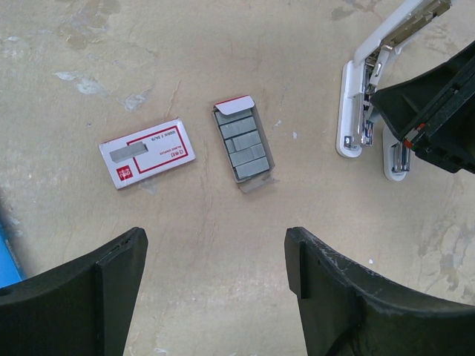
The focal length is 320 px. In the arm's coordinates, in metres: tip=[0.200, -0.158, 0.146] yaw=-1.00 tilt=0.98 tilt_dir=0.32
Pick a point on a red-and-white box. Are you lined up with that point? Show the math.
Red-and-white box: at (154, 150)
Where the gripper would land if lowered vertically: (170, 224)
Offset right in the image: about -0.018 m
Offset up in the image: about 0.060 m
Image right, in the arm's axes = (cos(yaw), sin(yaw)) = (cos(-1.00), sin(-1.00)) = (0.540, -0.841)
Image up, in the arm's axes = (-sin(yaw), cos(yaw)) = (0.841, 0.540)
Move = offset right * image right + offset up * image up = -0.018 * (0.540, -0.841) + 0.060 * (0.841, 0.540) = (0.041, 0.048) m
New position = tip + move = (0.200, -0.158) + (0.041, 0.048) = (0.241, -0.110) m
Length of the move = sqrt(0.041^2 + 0.048^2) = 0.063 m
Lined up (within 0.02 m)? 0.063 >= 0.02, so no
